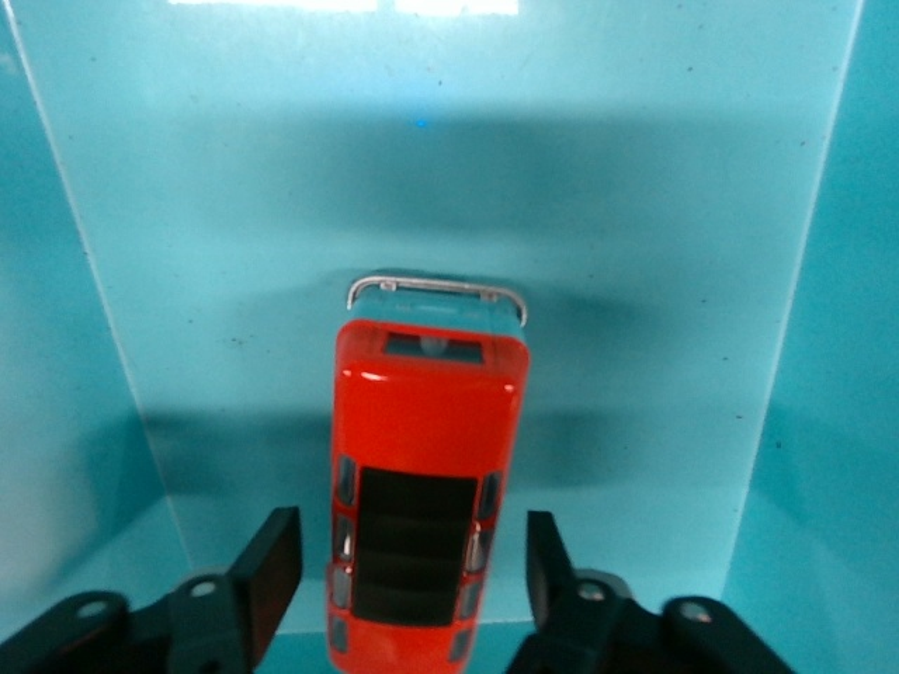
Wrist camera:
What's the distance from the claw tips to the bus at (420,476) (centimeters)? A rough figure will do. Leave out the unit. 4
